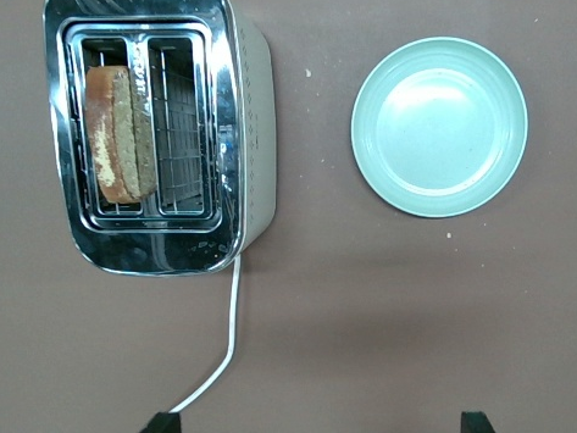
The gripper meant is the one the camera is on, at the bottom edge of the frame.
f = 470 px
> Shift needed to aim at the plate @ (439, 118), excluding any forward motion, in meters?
0.110 right, 0.171 up
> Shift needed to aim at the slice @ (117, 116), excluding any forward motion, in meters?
0.163 left, 0.139 up
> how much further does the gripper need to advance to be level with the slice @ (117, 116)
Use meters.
0.193
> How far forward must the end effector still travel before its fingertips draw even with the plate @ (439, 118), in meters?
0.397
